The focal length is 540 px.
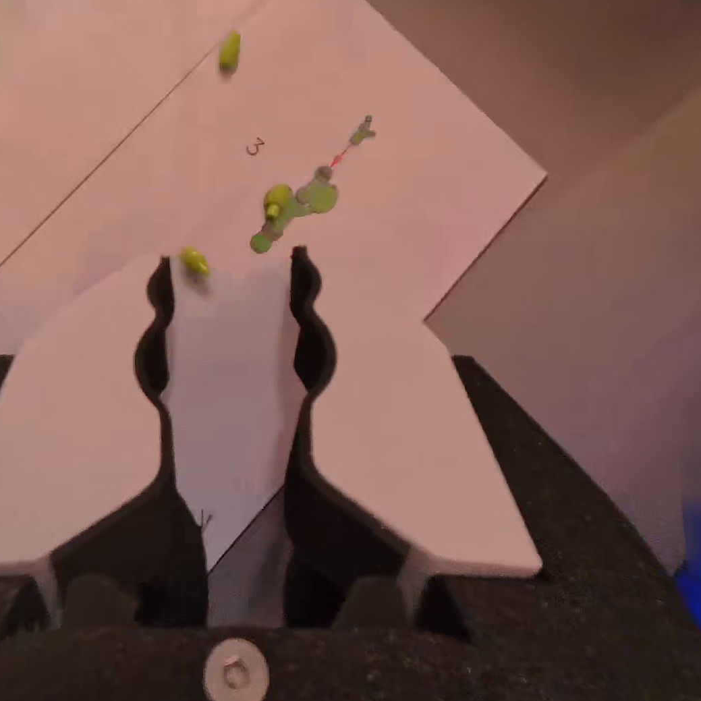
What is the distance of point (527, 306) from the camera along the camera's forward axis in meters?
0.173

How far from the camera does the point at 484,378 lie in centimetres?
9.6

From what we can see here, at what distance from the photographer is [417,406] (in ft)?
0.289

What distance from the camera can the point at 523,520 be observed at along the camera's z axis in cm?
7.5

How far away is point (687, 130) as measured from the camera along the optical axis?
187mm

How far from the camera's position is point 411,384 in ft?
0.300

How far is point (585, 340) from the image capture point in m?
0.179

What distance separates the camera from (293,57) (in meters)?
0.149

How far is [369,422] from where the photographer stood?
8.4cm
